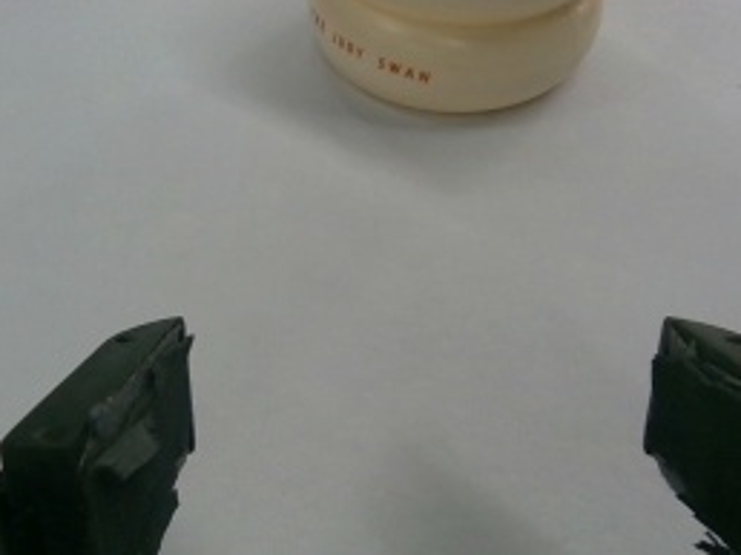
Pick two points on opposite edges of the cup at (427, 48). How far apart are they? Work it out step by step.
Physical span ≈ 8.7 cm
Endpoints: (323, 48), (587, 48)
Span in the image = 587 - 323 = 264 px
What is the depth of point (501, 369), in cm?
15.9
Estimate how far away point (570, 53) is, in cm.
20.0
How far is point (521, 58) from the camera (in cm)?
19.2
